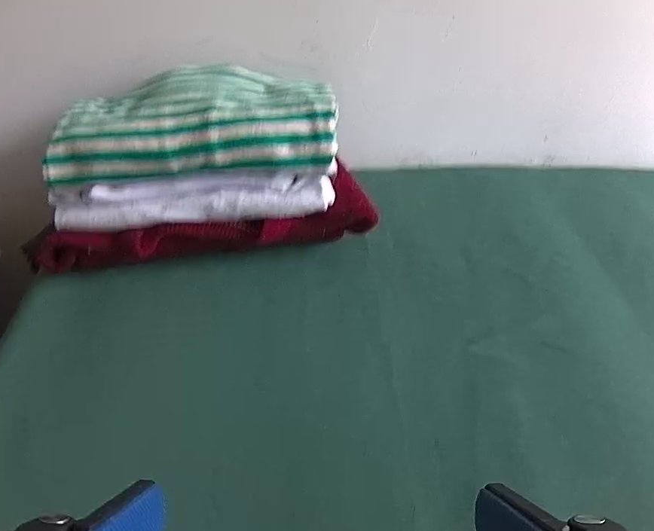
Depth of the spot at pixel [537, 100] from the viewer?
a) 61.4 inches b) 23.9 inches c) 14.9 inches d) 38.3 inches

b)

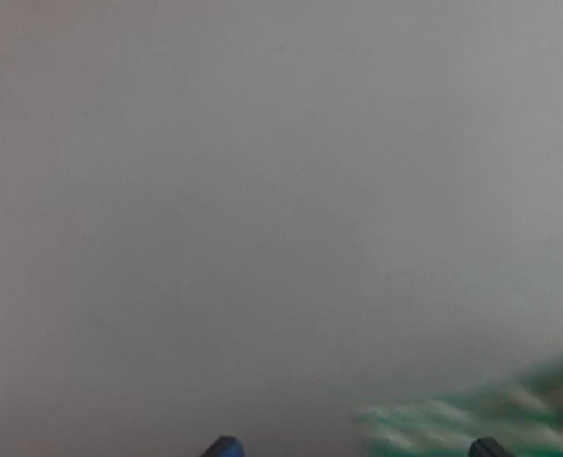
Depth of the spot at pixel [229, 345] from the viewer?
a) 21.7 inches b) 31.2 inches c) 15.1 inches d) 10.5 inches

d)

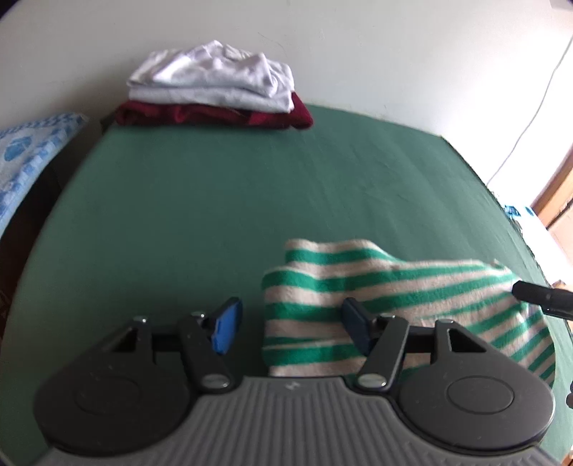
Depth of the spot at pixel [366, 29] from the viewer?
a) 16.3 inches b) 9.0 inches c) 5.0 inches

a)

